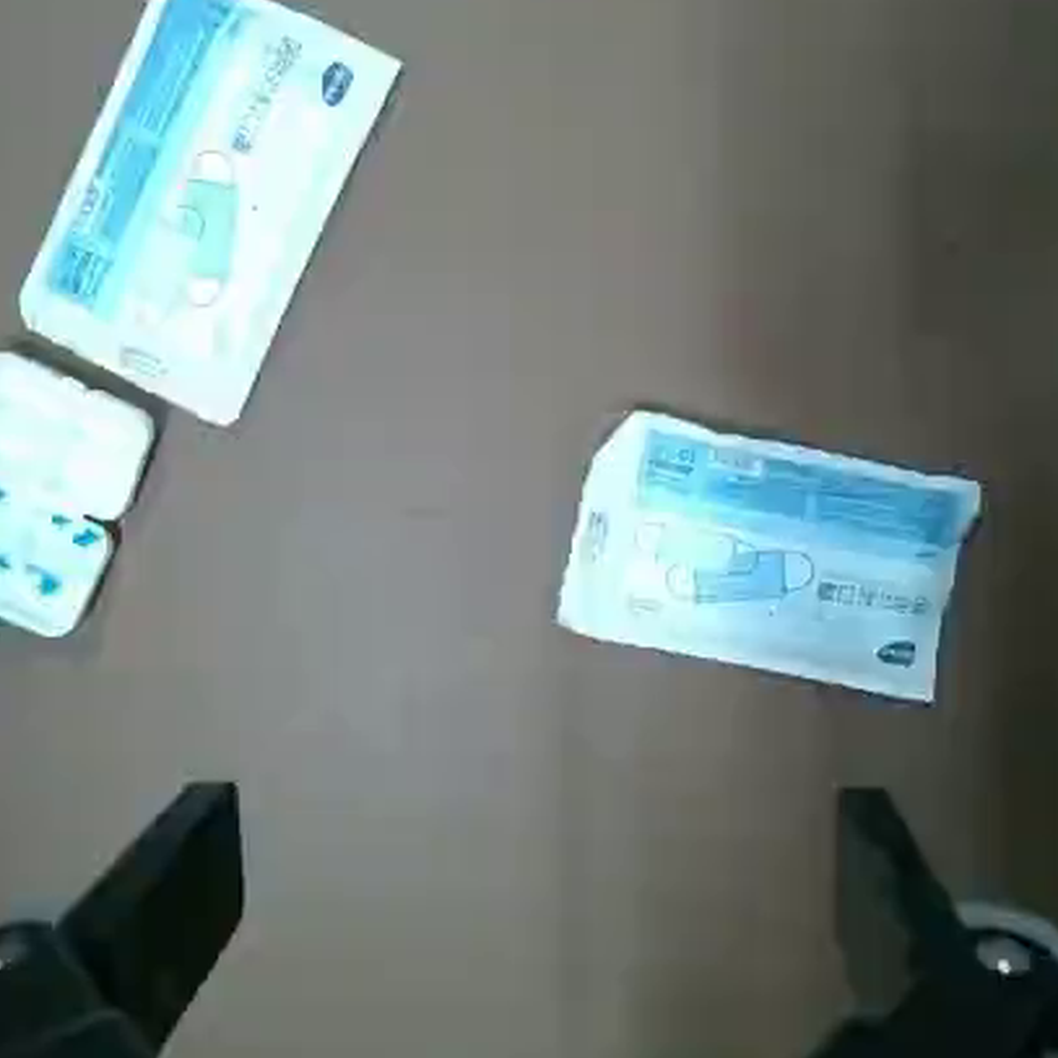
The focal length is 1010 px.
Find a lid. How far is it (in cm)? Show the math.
Position in the image: (58, 440)
Endpoints: (27, 492), (76, 381)
Span in pixels = sqrt((76 - 27)^2 + (492 - 381)^2) = 121 px
Actual span ≈ 7.8 cm
Distance from the camera = focal length * actual span / span in pixels = 1010 * 7.8 / 121 = 65.1 cm
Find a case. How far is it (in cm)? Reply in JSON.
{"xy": [11, 539], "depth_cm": 62.5}
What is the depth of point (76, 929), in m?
0.107
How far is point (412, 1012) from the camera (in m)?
0.675
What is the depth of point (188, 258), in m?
0.605
